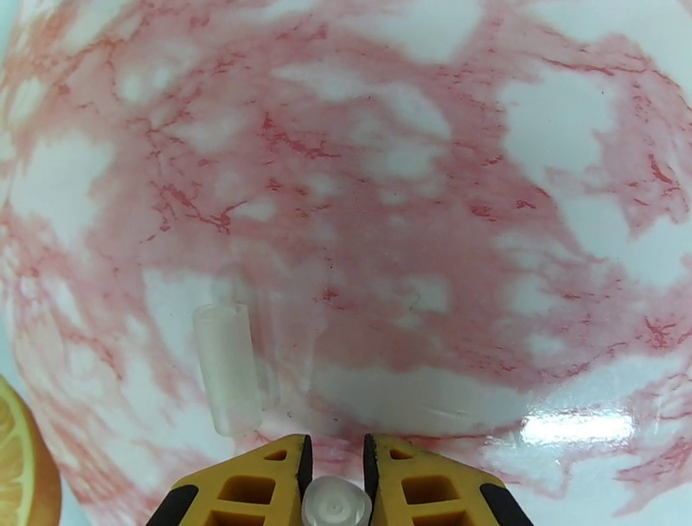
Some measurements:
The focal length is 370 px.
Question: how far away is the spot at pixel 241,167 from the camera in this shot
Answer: Depth: 87mm.

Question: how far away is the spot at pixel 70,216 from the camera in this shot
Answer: Depth: 115mm.

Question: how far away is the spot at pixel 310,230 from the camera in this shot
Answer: Depth: 85mm.

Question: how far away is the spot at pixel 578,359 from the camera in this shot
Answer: Depth: 72mm.

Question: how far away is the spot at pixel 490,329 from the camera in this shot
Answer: Depth: 77mm.

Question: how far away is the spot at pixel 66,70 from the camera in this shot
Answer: Depth: 103mm.

